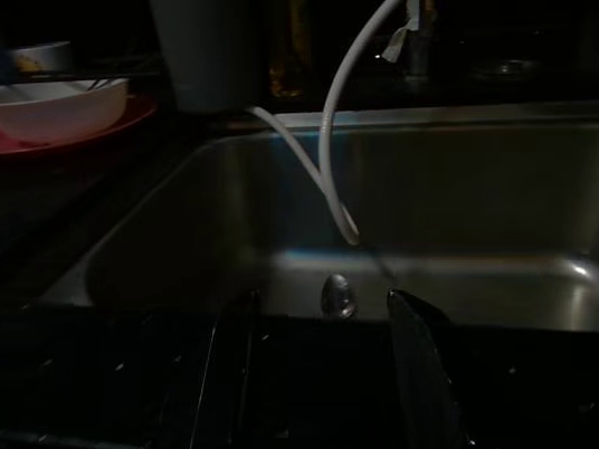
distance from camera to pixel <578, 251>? 55 cm.
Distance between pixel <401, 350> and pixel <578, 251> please 56 cm.
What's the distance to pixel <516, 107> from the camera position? 53 cm.
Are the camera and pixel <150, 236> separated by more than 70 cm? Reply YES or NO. NO.
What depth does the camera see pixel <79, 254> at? 33 cm.
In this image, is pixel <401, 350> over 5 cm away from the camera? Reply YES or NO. YES.
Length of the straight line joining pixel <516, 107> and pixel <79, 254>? 49 cm.
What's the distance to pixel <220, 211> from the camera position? 55 cm.
